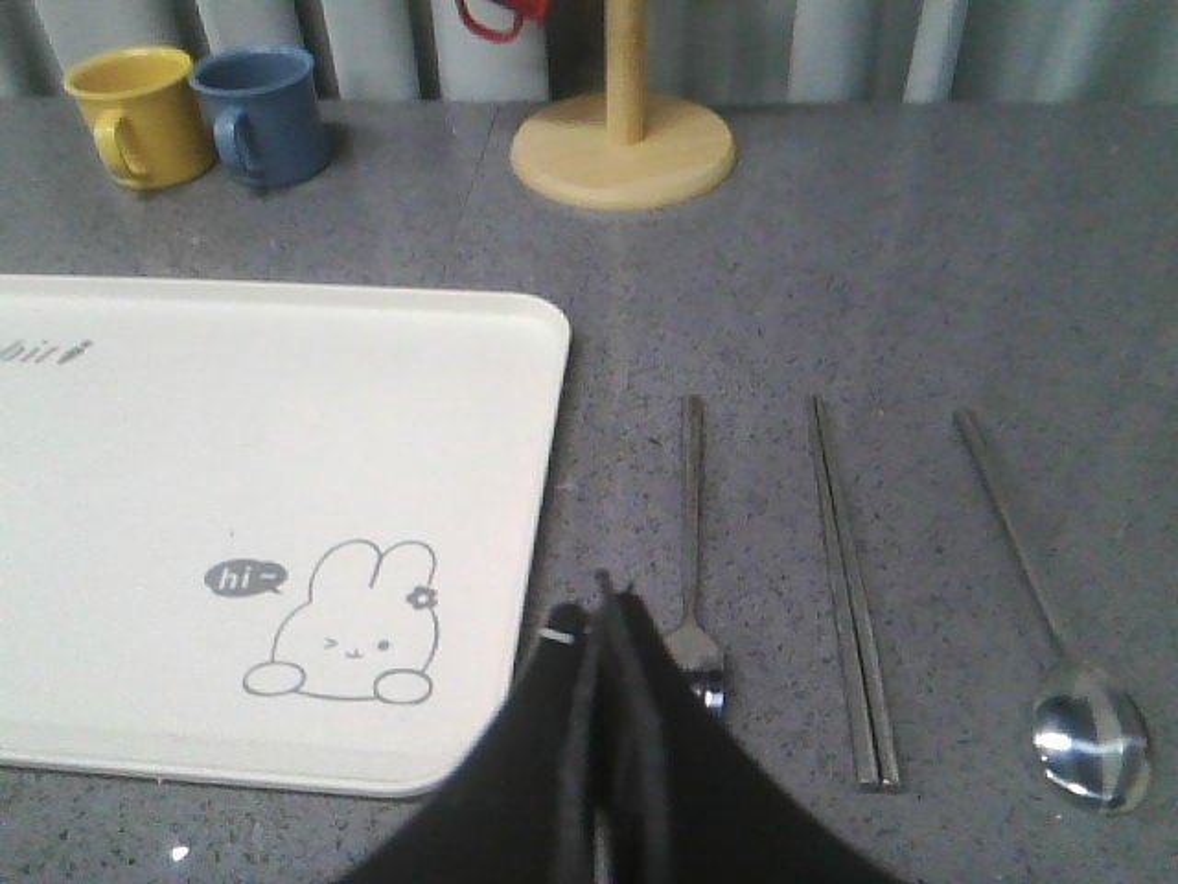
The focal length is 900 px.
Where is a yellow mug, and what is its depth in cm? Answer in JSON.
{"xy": [133, 93], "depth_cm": 54.1}
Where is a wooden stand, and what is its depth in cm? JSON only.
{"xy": [623, 148], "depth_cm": 57.4}
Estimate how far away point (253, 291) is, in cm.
47.6
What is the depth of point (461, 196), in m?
0.557
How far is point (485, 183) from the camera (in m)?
0.567
